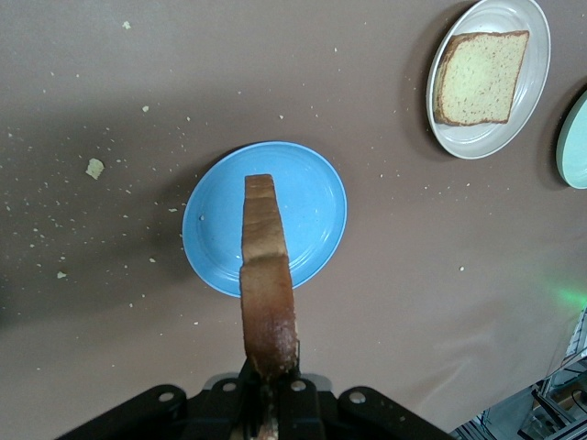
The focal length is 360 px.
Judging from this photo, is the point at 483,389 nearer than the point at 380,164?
No

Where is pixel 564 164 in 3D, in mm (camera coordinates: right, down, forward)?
(447, -99, 588)

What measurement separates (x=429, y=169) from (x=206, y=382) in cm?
43.7

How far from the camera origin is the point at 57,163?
325mm

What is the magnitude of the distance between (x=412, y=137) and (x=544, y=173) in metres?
0.30

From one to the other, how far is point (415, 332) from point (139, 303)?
18.64 inches

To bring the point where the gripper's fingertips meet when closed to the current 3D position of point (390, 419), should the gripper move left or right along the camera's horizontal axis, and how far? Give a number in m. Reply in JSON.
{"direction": "right", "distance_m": 0.036}

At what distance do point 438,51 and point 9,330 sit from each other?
1.835 ft

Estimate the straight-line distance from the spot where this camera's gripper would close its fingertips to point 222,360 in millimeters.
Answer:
372

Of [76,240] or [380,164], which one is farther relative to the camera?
[380,164]

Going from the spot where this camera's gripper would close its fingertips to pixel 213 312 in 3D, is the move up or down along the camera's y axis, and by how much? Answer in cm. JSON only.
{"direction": "down", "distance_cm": 5.2}

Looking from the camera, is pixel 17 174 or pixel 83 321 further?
pixel 83 321

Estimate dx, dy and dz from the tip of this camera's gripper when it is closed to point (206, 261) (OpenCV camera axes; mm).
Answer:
(-94, -19, 247)

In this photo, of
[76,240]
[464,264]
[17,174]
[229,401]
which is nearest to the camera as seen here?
[229,401]

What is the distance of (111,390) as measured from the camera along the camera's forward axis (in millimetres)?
450

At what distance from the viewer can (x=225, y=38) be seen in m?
0.34

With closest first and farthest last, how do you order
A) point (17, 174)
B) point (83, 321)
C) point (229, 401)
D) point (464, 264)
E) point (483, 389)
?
point (229, 401) → point (17, 174) → point (83, 321) → point (464, 264) → point (483, 389)

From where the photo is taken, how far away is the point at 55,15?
28.3 cm

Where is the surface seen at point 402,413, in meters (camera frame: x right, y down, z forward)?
(0.030, 0.054, 0.101)

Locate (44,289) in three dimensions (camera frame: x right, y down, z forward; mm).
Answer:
(-263, 68, 366)

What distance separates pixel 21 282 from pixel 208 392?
0.34 metres

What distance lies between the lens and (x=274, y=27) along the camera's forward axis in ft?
1.14

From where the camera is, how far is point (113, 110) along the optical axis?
324 millimetres

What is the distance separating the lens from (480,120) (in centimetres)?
46.7

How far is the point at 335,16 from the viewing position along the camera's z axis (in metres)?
0.37

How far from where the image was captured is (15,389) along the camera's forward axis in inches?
15.70

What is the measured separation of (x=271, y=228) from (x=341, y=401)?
66mm
